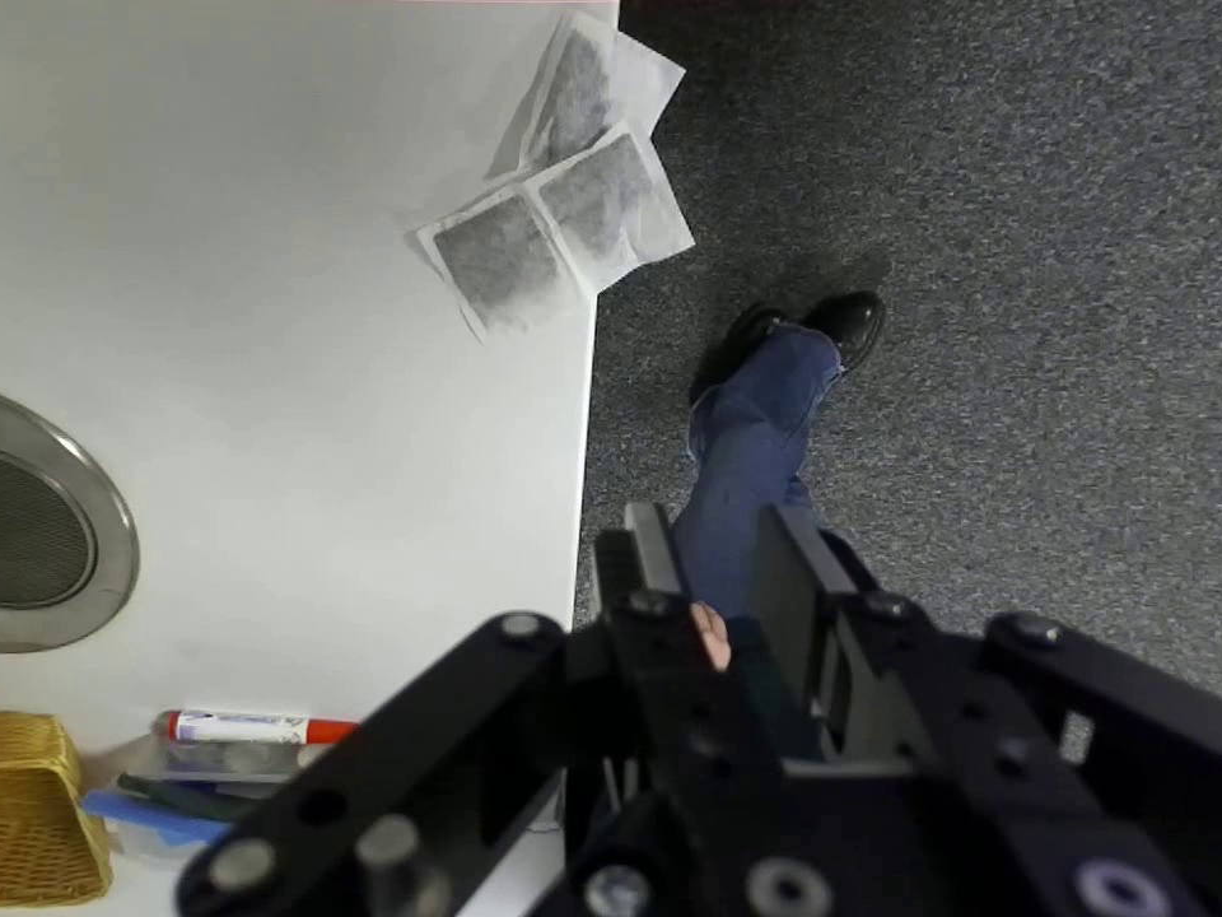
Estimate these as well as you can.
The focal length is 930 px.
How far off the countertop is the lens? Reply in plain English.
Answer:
The camera is at 47.3 cm.
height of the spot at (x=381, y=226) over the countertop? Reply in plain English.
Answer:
It's 0.0 cm up.
